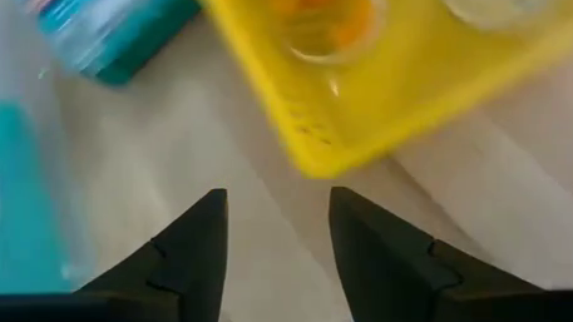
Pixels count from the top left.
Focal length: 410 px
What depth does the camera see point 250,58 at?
13 centimetres
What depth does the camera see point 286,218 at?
18 centimetres
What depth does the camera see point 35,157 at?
18 centimetres
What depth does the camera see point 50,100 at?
22 centimetres
